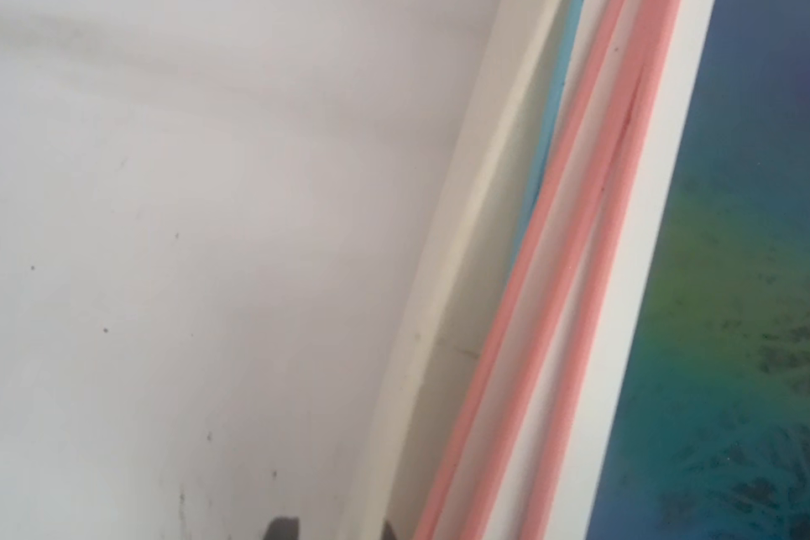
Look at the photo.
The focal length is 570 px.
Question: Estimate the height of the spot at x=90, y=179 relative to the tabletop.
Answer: 0.0 cm

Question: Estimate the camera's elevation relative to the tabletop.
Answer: 15.2 cm

